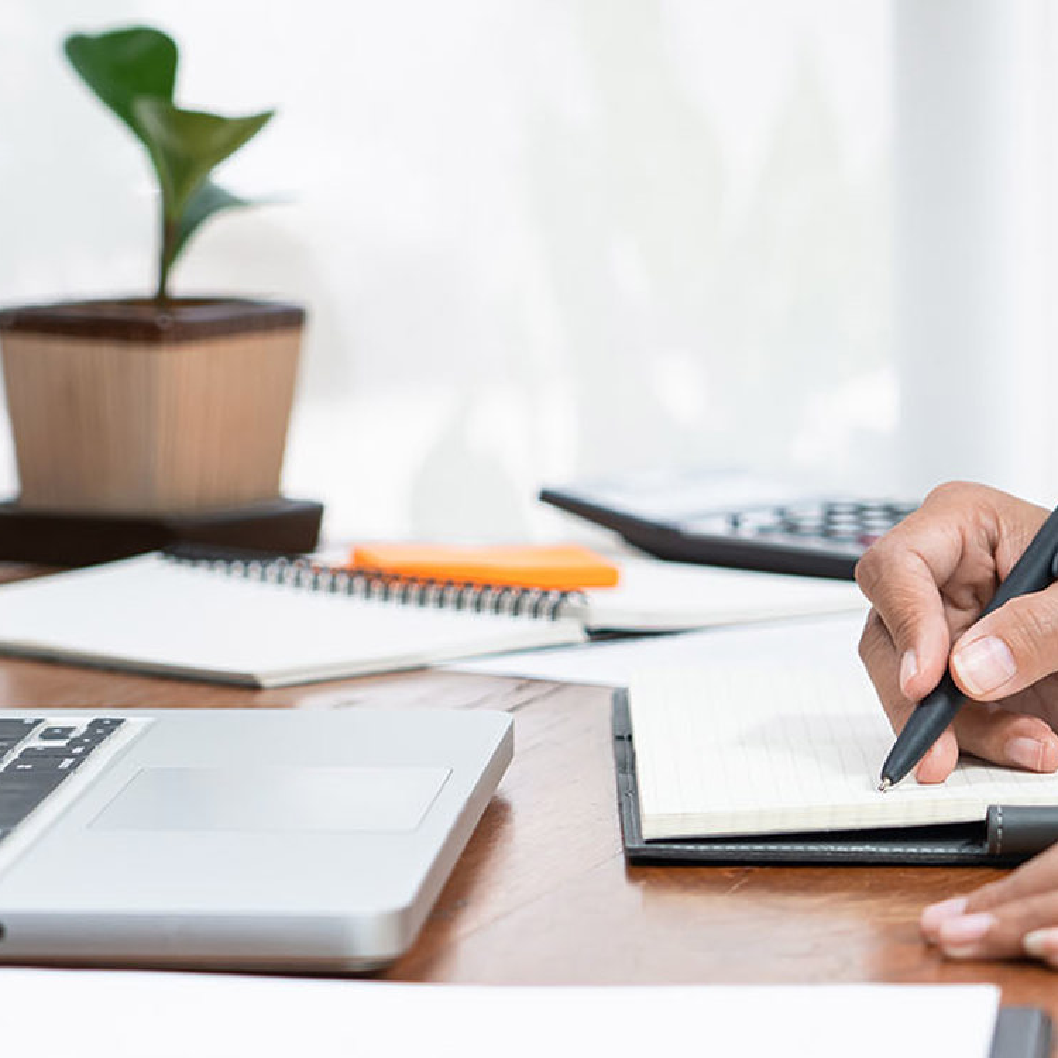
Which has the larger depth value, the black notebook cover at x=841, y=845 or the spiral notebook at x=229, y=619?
spiral notebook
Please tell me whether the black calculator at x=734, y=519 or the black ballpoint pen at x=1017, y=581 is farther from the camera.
black calculator
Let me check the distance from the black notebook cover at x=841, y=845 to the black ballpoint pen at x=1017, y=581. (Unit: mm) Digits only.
98
